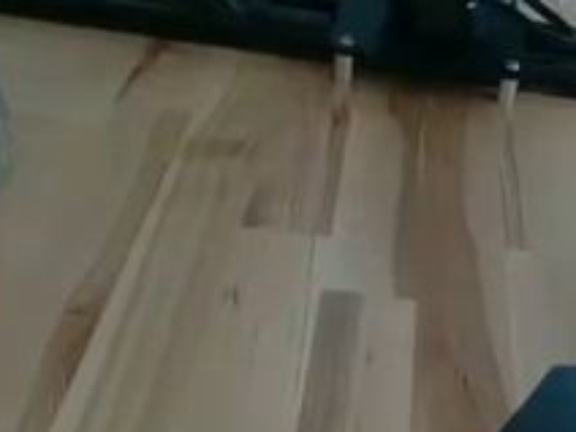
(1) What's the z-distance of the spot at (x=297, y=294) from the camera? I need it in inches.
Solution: 16.3 inches
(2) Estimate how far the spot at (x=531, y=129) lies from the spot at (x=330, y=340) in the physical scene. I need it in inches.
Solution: 9.1 inches
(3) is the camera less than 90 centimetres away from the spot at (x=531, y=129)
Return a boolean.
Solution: True
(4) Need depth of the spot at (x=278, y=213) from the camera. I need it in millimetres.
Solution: 463 millimetres
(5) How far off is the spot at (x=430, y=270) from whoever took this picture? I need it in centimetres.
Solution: 43.0 centimetres
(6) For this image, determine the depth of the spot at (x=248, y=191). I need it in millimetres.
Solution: 477 millimetres
